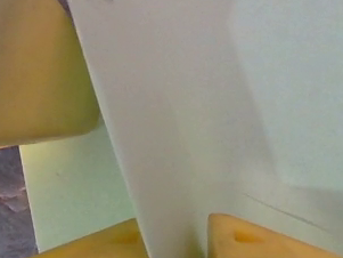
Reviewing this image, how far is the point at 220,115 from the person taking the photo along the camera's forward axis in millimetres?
117

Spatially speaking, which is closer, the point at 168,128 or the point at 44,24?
the point at 44,24

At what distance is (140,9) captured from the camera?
13.2cm

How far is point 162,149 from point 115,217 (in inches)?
0.86

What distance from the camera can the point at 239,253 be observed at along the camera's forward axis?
0.249 feet

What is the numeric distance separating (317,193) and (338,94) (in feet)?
0.083

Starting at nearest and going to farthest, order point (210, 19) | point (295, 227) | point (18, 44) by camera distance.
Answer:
point (18, 44) < point (295, 227) < point (210, 19)

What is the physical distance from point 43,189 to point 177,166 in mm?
41

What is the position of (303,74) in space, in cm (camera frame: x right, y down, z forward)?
(3.5, -1.4, 11.5)

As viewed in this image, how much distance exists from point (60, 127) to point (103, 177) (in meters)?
0.037

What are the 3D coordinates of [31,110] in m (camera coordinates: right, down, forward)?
(-0.025, -0.003, 0.080)

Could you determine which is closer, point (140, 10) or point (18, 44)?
point (18, 44)

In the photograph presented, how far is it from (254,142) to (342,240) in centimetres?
3.0

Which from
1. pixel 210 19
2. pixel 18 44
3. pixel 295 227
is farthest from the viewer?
pixel 210 19

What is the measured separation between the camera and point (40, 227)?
0.126m

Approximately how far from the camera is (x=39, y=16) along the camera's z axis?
79 mm

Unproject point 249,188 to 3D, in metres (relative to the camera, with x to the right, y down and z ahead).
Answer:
(0.019, 0.014, 0.111)

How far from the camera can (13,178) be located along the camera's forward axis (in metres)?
0.135

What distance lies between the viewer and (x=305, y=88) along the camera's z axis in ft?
0.372

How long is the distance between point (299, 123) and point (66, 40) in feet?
0.198

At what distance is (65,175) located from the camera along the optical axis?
127 mm

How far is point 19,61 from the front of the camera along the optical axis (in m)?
0.076

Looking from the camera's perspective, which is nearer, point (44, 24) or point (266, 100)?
point (44, 24)
